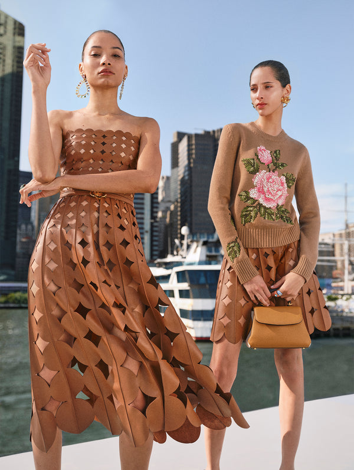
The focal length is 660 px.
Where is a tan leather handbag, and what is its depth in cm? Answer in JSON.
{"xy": [278, 328], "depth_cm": 256.5}
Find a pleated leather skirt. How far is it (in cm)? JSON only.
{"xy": [271, 273], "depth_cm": 267.0}
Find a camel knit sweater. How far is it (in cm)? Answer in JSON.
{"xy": [262, 197], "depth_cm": 267.0}
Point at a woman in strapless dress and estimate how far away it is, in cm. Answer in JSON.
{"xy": [105, 278], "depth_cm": 221.2}
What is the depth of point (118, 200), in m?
2.340
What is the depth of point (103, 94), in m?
2.407
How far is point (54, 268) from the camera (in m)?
2.207
